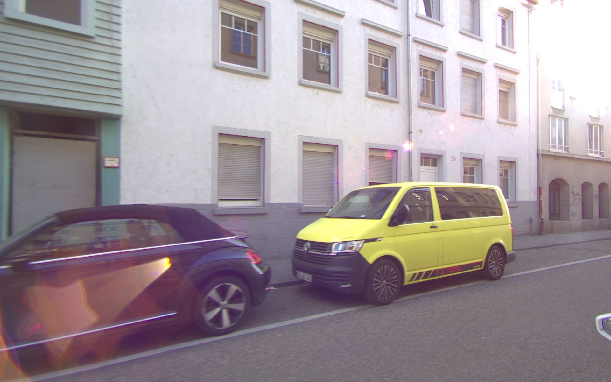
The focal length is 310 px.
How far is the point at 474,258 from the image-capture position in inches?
235

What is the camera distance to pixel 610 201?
1689 cm

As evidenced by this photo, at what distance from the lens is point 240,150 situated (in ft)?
24.6

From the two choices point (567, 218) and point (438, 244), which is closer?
point (438, 244)

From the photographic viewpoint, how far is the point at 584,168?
15.7 m

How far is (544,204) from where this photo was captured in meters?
14.0

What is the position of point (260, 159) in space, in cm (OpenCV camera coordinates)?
(-117, -81, 772)

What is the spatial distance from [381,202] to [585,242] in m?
11.0

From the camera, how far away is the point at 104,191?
590cm

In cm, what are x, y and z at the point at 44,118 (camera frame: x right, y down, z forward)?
(-629, -171, 747)

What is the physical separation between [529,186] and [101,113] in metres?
15.5

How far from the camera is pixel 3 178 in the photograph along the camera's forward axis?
5302mm

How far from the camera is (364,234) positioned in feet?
15.3

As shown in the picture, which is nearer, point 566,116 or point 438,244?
point 438,244

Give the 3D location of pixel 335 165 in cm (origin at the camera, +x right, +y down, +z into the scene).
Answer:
(77, -75, 870)

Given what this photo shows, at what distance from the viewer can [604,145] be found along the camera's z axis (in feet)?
54.5

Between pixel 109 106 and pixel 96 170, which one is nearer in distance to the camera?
pixel 109 106

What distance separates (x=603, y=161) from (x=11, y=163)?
2366 centimetres

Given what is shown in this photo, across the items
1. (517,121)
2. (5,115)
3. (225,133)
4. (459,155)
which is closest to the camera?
(5,115)

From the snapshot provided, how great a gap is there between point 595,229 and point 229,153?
17.4 metres

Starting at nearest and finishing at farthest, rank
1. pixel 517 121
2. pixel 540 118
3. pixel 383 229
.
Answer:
1. pixel 383 229
2. pixel 517 121
3. pixel 540 118

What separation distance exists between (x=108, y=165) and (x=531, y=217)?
50.7ft

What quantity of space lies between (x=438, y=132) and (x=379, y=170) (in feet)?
9.27
